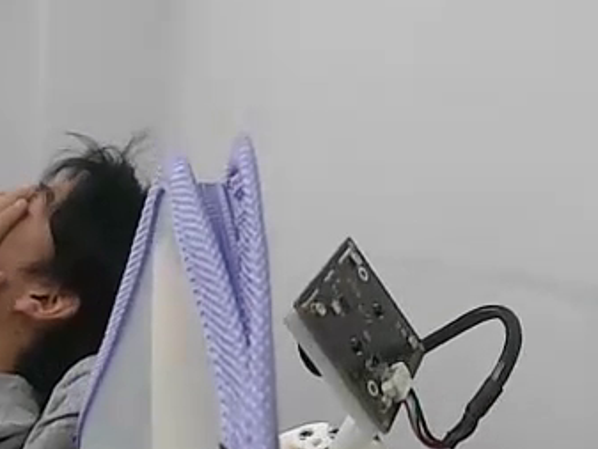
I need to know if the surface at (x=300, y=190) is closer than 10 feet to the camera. yes
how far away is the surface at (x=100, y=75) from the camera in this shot around 6.1 feet
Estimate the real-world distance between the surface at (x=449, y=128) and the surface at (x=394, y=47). around 0.6 feet
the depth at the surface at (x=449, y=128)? around 3.7 feet
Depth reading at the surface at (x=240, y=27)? around 5.0 feet
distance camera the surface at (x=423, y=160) around 3.8 feet
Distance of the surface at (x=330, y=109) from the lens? around 4.3 feet
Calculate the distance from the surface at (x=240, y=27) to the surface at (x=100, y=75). around 1.6 feet
